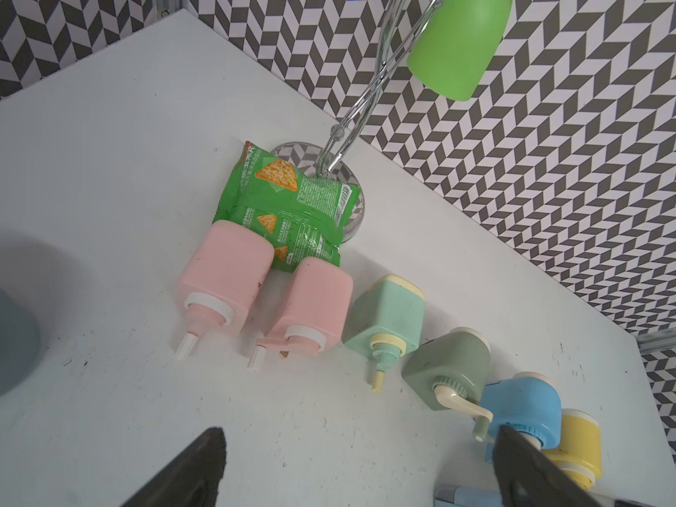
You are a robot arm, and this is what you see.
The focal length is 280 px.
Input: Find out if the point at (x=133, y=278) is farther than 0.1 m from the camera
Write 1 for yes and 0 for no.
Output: 1
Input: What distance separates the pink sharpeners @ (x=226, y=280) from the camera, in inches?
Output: approx. 8.6 in
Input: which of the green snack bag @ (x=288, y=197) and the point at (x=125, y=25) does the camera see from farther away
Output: the point at (x=125, y=25)
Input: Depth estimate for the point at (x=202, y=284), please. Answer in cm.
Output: approx. 20.9 cm
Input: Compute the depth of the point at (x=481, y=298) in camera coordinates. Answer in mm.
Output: approx. 486 mm
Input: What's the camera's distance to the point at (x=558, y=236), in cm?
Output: approx. 55.7 cm
